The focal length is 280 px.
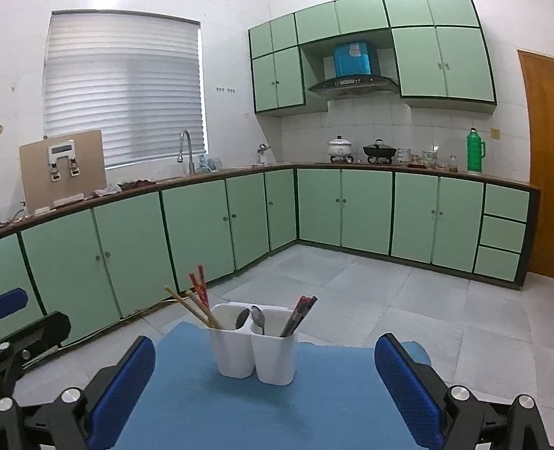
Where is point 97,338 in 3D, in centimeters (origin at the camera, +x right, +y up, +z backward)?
(-105.1, -63.2, -124.2)

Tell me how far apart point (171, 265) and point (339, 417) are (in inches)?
59.25

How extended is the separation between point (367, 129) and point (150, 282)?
2357 millimetres

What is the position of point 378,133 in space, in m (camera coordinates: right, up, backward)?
(0.999, 0.922, -2.466)

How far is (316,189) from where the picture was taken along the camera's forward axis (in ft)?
8.081

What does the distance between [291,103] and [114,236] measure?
6.573ft

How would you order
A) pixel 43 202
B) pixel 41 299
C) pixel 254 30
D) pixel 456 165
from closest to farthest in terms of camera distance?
pixel 41 299 < pixel 43 202 < pixel 456 165 < pixel 254 30

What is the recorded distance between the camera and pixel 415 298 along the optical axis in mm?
1553

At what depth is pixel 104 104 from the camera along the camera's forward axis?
1593 mm

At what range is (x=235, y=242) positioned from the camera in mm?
2018

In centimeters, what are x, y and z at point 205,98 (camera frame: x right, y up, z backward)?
(-64.2, 118.9, -229.7)

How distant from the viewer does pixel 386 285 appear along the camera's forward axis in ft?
5.776

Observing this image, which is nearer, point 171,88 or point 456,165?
point 456,165

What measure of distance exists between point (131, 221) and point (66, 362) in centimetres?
89.0

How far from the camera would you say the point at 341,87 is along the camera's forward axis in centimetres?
213.9

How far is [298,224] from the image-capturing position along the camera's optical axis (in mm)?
2687

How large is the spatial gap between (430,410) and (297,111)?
2989 mm

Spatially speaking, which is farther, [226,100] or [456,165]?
[226,100]

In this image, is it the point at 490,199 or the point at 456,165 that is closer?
the point at 490,199

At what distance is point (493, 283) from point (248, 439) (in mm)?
2124

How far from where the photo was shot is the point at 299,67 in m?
2.323

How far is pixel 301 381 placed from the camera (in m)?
0.418

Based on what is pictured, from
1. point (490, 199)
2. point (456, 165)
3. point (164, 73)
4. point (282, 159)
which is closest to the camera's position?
point (490, 199)
